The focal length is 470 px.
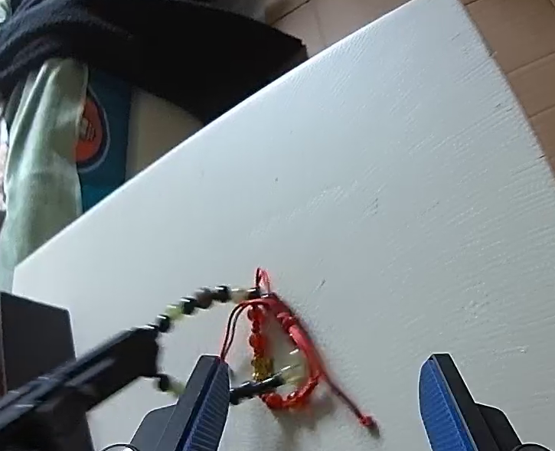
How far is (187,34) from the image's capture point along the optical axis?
2.480ft

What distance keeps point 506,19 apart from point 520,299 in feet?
2.302

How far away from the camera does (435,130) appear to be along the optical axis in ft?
0.605

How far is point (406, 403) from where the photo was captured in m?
0.157

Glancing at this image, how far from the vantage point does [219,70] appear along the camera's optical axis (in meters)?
0.833

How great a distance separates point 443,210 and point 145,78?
0.669 metres

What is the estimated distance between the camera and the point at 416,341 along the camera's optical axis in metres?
0.163

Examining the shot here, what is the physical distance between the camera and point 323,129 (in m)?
0.224

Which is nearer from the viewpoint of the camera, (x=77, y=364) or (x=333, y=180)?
(x=77, y=364)

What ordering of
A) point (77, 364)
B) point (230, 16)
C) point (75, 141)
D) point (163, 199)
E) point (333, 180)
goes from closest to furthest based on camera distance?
point (77, 364), point (333, 180), point (163, 199), point (75, 141), point (230, 16)

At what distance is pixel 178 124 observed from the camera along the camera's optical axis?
788 mm

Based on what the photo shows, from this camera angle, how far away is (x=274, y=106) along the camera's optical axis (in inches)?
9.88

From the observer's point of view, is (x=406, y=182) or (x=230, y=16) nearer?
(x=406, y=182)

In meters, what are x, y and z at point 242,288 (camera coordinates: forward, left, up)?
(0.225, 0.017, -0.030)

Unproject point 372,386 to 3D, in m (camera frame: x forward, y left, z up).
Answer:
(0.168, -0.035, -0.061)

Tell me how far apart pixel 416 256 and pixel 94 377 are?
12.9cm

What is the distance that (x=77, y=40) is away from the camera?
2.038 feet

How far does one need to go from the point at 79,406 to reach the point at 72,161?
0.490 meters

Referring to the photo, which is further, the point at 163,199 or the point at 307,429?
the point at 163,199

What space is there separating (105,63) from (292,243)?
590mm

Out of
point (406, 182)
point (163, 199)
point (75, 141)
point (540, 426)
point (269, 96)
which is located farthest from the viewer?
point (75, 141)

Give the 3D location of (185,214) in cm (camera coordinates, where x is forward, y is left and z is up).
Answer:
(26.9, 5.3, 0.6)

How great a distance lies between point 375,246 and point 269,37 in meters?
0.783
